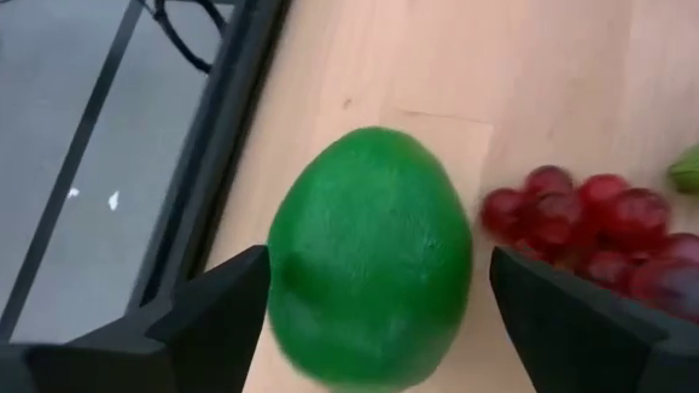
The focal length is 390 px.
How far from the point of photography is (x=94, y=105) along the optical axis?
137.4 centimetres

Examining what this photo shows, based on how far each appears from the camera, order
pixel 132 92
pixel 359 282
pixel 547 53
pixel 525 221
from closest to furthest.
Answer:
1. pixel 359 282
2. pixel 525 221
3. pixel 547 53
4. pixel 132 92

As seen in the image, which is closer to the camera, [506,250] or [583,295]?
[583,295]

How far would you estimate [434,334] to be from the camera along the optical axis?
0.320ft

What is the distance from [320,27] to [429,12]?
0.053 m

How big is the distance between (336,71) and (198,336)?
0.484ft

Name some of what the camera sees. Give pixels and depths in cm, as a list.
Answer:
- green lime (370, 258): 9.6 cm

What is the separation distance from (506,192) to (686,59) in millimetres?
90

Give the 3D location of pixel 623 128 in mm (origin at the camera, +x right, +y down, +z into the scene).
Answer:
(106, -26, 151)

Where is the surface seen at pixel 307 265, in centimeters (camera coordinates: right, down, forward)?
(-1.1, 1.8, 10.2)

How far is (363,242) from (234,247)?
9.7cm

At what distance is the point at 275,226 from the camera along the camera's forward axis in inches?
4.53

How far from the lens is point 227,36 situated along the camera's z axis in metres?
0.183

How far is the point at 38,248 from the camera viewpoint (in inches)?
49.95

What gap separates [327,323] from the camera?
0.100 meters

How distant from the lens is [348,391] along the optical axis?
10.6 centimetres

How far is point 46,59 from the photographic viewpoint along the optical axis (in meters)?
1.485

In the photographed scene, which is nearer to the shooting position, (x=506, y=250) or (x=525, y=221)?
(x=506, y=250)
